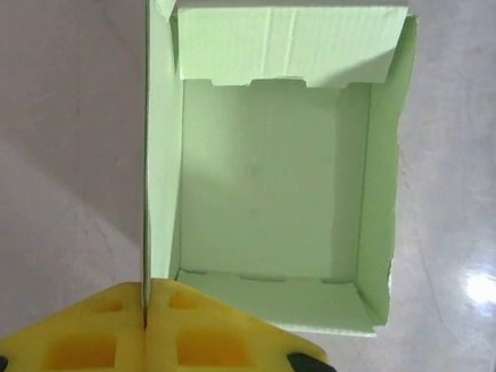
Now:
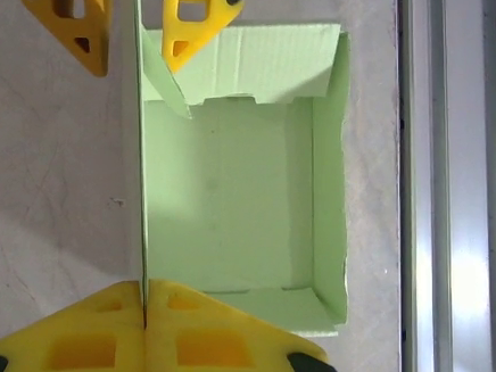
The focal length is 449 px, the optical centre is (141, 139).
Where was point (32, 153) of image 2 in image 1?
[128, 103]
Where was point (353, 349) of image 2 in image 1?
[438, 365]
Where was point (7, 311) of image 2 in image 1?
[82, 256]
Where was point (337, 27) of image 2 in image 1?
moved
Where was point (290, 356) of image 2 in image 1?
on the gripper
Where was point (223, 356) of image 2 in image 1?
on the gripper
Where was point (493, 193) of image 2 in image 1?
out of view
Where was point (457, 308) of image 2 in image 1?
out of view
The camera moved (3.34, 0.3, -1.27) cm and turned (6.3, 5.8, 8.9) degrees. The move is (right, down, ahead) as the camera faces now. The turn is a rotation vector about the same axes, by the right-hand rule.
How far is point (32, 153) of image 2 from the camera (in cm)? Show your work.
Same point in image 1: (128, 103)
Lens distortion: small
With the camera's turn undone = (128, 103) rotated by (-6.3, -5.8, -8.9) degrees = (81, 158)
Parallax in x = 81 − 32 = 49 px
Pixels from centre = 81 − 141 = -60 px
Depth = (focal length × move right − pixels from centre × move ahead) / parallax = (449 × 3.34 − (-60) × (-1.27)) / 49 = (1499.66 − 76.2) / 49 = 1423.46 / 49 = 29.1 cm
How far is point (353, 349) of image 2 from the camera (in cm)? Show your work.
Same point in image 1: (438, 365)
Lens distortion: small
With the camera's turn undone = (438, 365) rotated by (-6.3, -5.8, -8.9) degrees = (425, 367)
Parallax in x = 425 − 353 = 72 px
Pixels from centre = 425 − 141 = 284 px
Depth = (focal length × move right − pixels from centre × move ahead) / parallax = (449 × 3.34 − 284 × (-1.27)) / 72 = (1499.66 − (-360.68)) / 72 = 1860.34 / 72 = 25.8 cm
